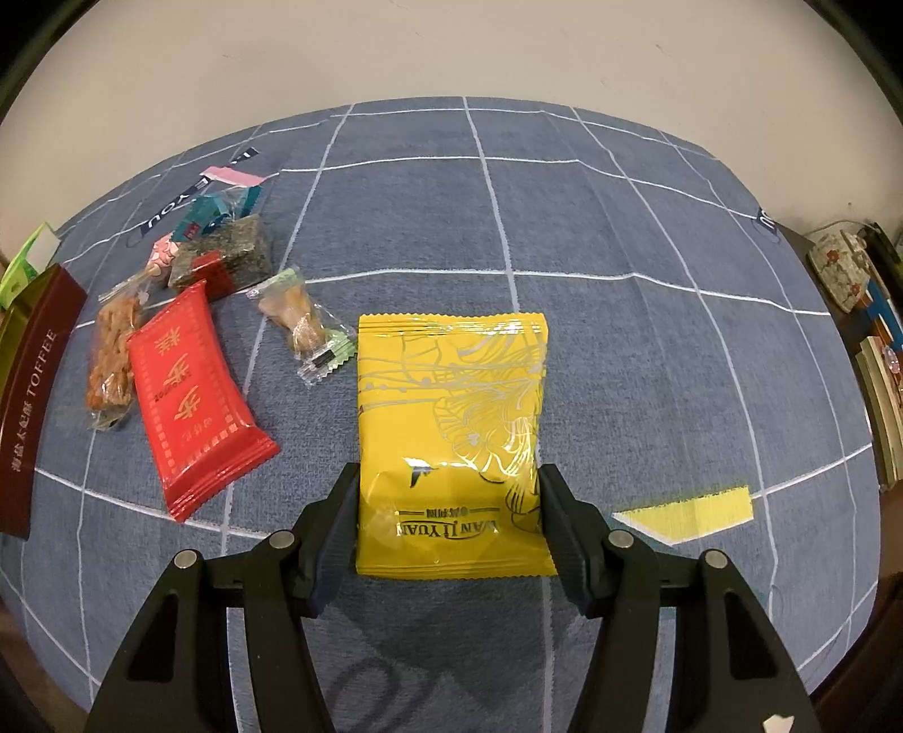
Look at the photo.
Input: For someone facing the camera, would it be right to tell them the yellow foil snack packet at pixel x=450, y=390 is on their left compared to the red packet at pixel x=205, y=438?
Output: Yes.
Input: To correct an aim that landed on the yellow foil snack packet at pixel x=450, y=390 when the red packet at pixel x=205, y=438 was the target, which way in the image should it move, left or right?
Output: Left.
